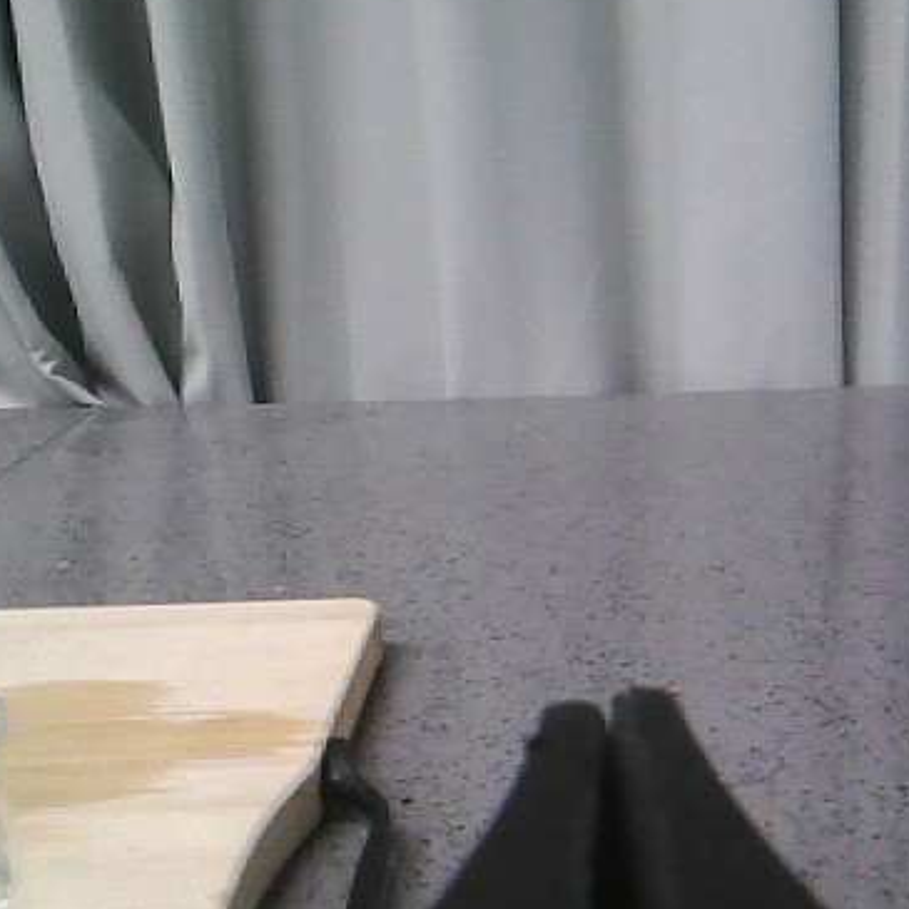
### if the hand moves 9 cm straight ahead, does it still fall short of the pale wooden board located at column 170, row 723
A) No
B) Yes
B

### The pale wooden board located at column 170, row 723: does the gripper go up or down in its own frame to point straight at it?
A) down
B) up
A

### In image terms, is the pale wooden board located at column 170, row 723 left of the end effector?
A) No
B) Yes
B

